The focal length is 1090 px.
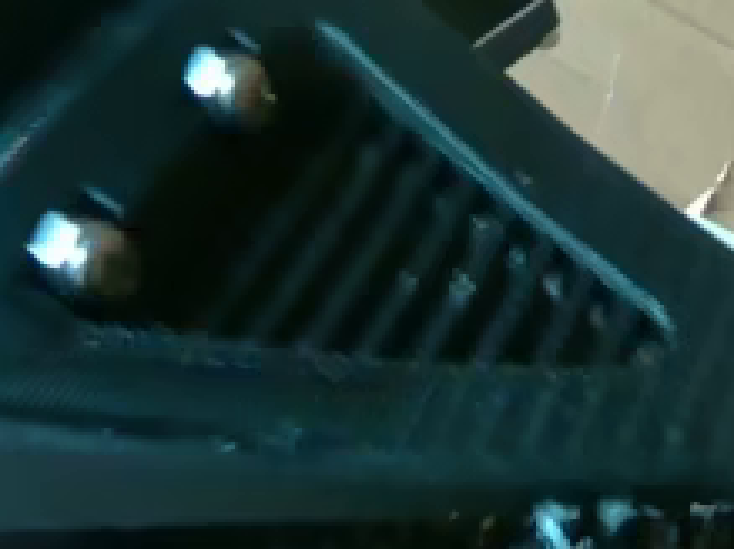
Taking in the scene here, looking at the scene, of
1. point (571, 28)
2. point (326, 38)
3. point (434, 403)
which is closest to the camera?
point (434, 403)

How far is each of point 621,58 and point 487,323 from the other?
0.827 meters

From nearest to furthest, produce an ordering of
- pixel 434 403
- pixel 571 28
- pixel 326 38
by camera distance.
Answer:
pixel 434 403 < pixel 326 38 < pixel 571 28

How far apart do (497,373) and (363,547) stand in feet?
0.137

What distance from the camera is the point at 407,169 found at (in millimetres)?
107

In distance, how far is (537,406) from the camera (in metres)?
0.088

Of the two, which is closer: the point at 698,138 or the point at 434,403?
the point at 434,403

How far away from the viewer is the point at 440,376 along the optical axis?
0.091 meters

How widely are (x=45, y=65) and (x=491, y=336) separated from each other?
0.167ft

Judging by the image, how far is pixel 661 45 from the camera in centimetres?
86.3

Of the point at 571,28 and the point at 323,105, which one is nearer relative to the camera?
the point at 323,105

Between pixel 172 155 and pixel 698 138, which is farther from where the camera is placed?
pixel 698 138

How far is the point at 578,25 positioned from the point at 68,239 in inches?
32.22

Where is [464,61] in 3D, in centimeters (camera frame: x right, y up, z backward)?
(1.0, 2.1, -10.7)

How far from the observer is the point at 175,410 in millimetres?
91

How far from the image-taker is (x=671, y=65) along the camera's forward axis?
0.870 m

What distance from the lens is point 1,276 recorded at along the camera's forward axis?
0.321ft

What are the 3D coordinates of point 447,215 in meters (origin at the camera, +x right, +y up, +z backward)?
(0.008, 0.006, -0.103)

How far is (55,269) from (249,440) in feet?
0.076

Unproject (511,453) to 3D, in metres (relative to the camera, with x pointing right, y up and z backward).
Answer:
(0.012, -0.014, -0.087)

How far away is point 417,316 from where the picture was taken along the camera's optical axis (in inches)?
3.87

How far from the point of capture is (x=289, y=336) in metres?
0.098
